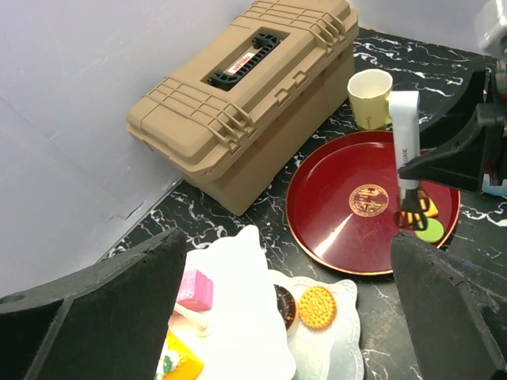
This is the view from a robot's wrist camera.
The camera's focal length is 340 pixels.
Input: If the pink cake located at (194,294) is towed to the left on screen, is it being pulled toward the brown pastry located at (316,302)?
Output: No.
Input: To slide the brown pastry located at (316,302) toward the pink cake located at (194,294), which way should I push it, right or left, from the camera's view?
Output: Left.
